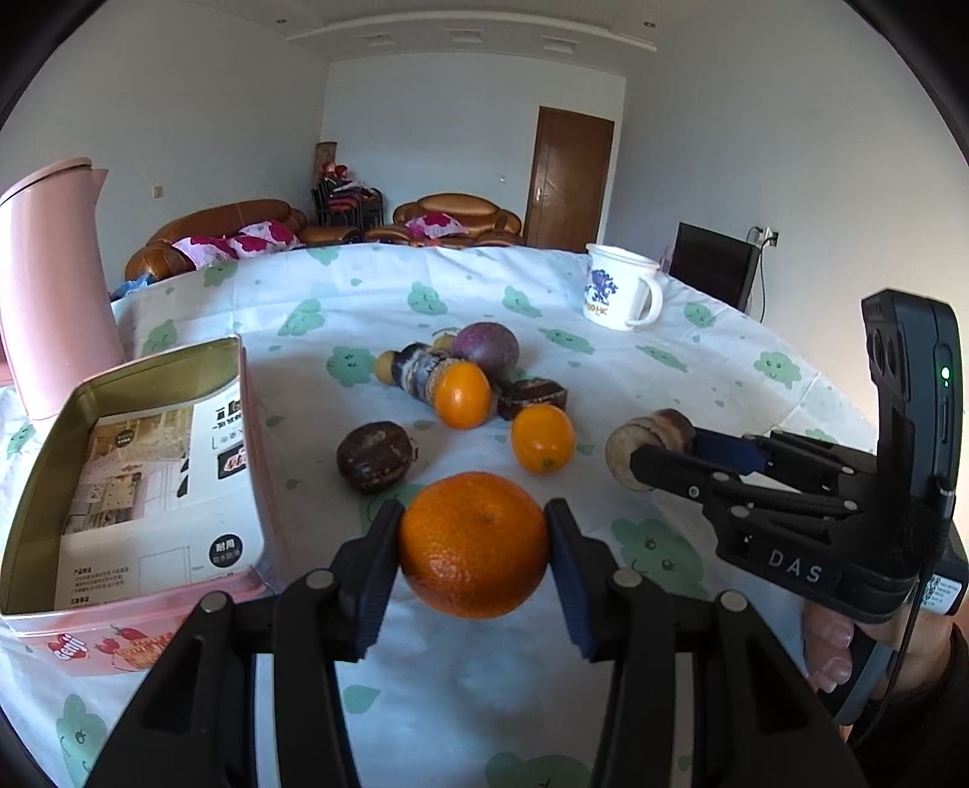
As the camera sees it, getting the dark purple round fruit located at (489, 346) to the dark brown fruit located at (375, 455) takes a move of 5.8 centimeters left, 6.7 centimeters down and 8.2 centimeters back.
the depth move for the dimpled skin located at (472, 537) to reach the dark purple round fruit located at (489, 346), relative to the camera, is farther
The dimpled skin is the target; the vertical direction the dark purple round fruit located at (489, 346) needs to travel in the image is down.
